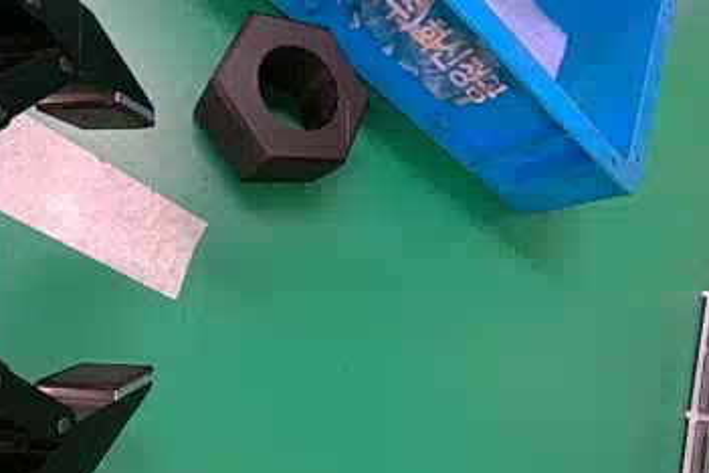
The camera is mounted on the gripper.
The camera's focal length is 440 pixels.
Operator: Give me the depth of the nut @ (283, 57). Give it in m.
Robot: 0.263
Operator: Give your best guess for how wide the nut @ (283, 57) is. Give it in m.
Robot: 0.084
